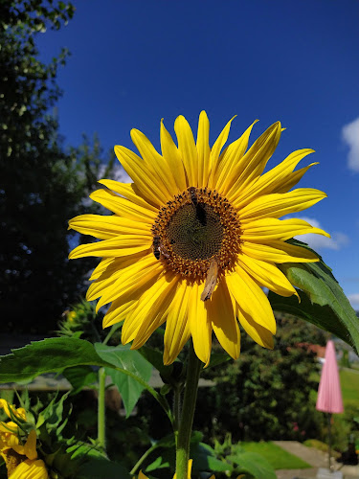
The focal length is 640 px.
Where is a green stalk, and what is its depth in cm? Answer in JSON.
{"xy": [101, 409], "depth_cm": 100.1}
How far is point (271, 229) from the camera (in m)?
0.696
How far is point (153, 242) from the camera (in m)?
0.765
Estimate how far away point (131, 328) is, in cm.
71.4
